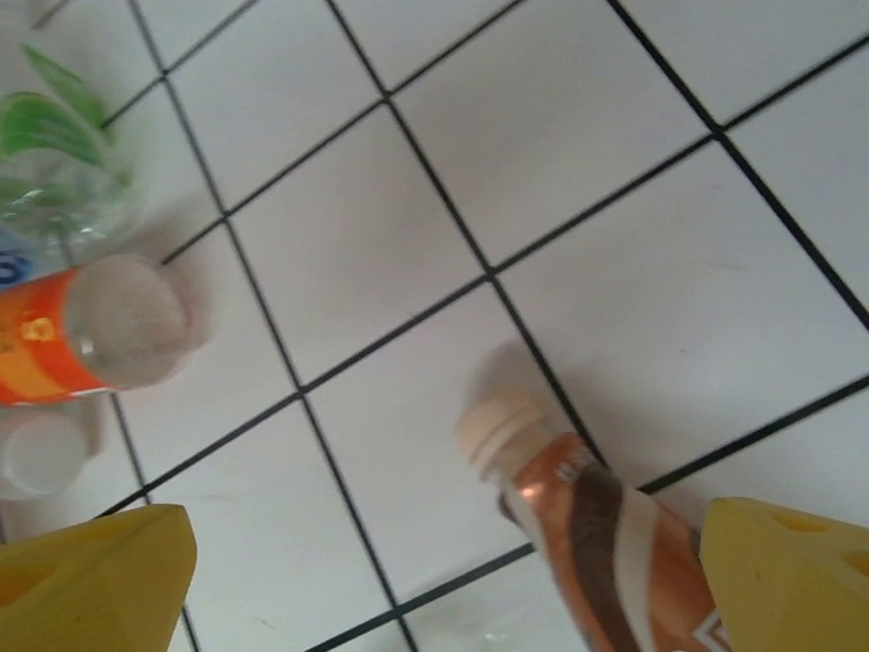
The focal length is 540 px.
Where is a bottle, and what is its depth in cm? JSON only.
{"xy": [622, 560], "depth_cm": 14.8}
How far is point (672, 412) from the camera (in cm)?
19.2
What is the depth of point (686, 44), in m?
0.21
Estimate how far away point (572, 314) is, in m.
0.21
